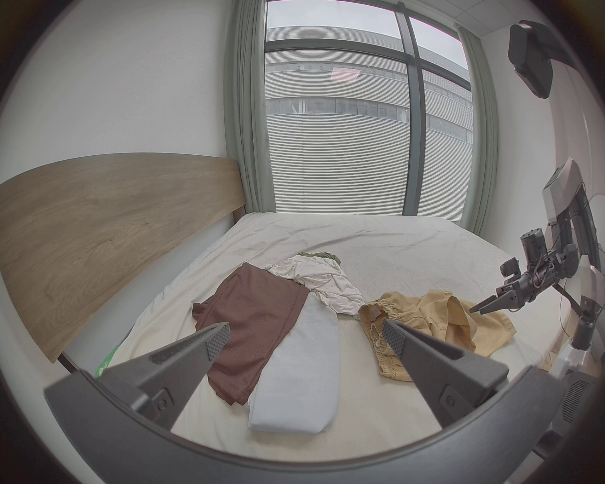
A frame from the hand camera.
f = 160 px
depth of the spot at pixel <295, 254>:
71.3 cm
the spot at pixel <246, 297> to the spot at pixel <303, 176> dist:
126.5 cm
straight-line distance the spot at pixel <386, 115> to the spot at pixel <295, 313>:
175.6 cm
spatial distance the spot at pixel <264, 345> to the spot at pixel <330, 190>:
139.6 cm
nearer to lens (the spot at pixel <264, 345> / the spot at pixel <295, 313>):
the spot at pixel <264, 345>
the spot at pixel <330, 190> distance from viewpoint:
146.1 cm
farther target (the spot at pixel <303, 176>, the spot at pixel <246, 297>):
the spot at pixel <303, 176>
